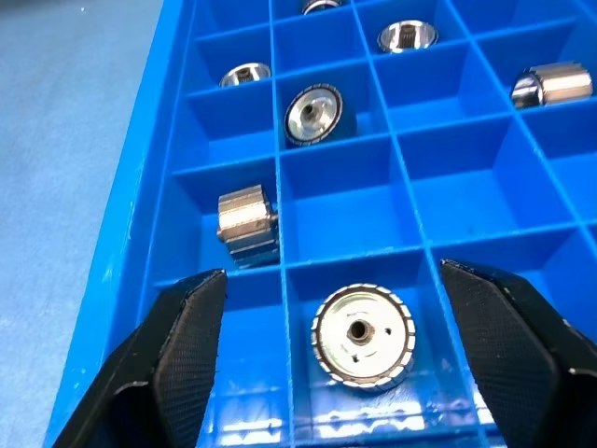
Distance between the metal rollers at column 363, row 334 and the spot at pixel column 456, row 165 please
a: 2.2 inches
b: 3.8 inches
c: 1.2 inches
b
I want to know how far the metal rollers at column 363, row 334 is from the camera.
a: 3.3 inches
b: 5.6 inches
b
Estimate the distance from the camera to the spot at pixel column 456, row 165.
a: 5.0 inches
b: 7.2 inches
b
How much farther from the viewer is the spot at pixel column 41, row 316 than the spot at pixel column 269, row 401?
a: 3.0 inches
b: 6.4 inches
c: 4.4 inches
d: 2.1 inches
d
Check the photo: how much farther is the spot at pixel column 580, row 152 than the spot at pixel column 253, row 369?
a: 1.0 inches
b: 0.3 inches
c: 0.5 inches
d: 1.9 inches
a
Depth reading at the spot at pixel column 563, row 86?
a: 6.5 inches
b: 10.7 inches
a
